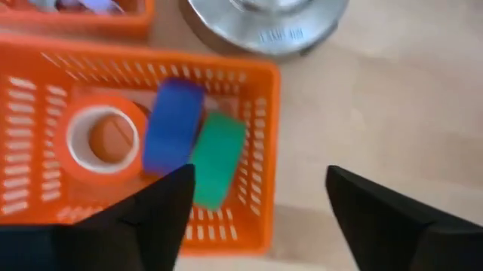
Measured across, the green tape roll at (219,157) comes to 1.0 inches.
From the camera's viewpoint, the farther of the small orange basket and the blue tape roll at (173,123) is the small orange basket.
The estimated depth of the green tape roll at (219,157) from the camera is 5.2 inches.
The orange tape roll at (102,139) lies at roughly 7.1 inches from the camera.
